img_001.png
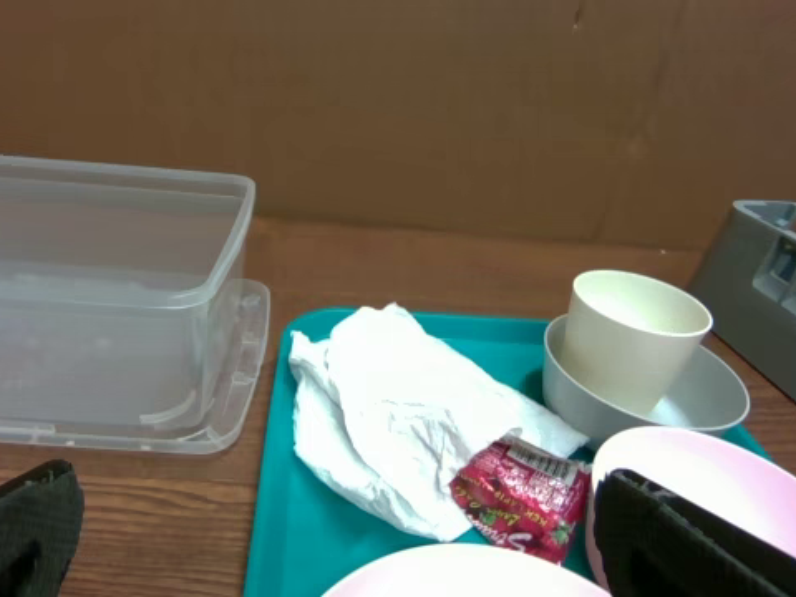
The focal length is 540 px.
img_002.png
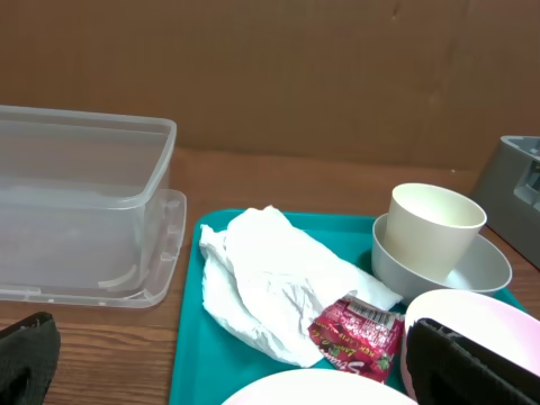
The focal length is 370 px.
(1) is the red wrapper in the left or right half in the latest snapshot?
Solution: right
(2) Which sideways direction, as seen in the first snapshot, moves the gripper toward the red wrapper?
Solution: right
